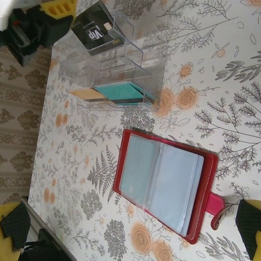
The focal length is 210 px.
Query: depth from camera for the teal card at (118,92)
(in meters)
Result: 0.320 meters
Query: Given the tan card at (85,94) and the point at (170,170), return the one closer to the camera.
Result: The point at (170,170)
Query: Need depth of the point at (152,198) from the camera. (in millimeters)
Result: 280 millimeters
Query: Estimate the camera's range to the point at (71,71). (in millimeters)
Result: 537 millimeters
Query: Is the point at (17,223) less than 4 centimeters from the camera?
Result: Nope
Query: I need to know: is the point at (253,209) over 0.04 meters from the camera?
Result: Yep
